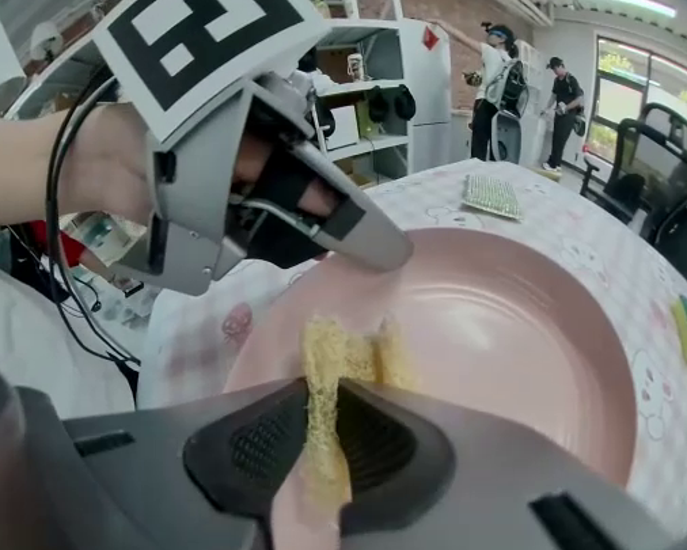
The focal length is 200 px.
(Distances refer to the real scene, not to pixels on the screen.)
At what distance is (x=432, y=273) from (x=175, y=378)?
247mm

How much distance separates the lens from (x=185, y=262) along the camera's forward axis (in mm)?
101

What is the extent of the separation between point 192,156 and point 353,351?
0.116 m

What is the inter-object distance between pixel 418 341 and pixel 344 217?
99mm

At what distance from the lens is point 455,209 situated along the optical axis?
0.273 m

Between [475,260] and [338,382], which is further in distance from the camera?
[475,260]

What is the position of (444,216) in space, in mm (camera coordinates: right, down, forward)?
(140, -80, 264)

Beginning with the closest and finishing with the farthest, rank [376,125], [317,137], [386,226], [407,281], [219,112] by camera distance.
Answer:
[219,112] < [386,226] < [407,281] < [317,137] < [376,125]

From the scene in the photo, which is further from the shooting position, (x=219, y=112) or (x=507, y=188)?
(x=507, y=188)

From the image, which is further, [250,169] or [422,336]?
[422,336]

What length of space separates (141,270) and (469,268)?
0.224m

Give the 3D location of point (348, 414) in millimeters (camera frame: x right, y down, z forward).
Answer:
(3, 54, 69)

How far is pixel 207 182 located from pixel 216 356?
0.156 meters

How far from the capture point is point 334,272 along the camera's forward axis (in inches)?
5.71

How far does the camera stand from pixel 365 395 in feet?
0.213

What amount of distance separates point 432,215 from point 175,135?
287 millimetres

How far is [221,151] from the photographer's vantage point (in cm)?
6.8

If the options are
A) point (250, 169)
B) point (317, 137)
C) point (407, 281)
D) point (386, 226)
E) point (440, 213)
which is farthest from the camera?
point (317, 137)

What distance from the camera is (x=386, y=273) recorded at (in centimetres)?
15.0

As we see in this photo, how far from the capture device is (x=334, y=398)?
7.6cm

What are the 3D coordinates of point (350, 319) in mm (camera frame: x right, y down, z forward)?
(6, 33, 147)

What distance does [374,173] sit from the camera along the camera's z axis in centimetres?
199.5

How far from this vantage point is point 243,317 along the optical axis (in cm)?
18.9
